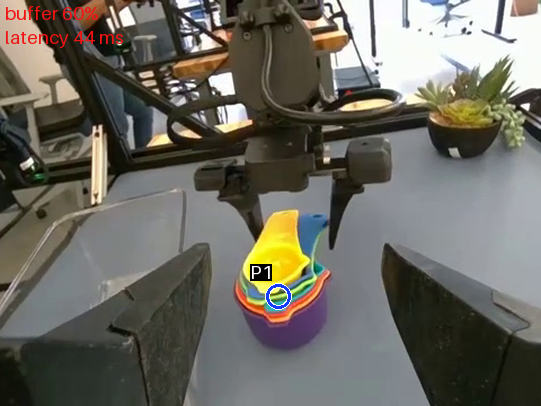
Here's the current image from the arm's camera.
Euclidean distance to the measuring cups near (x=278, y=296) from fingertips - 19.7 cm
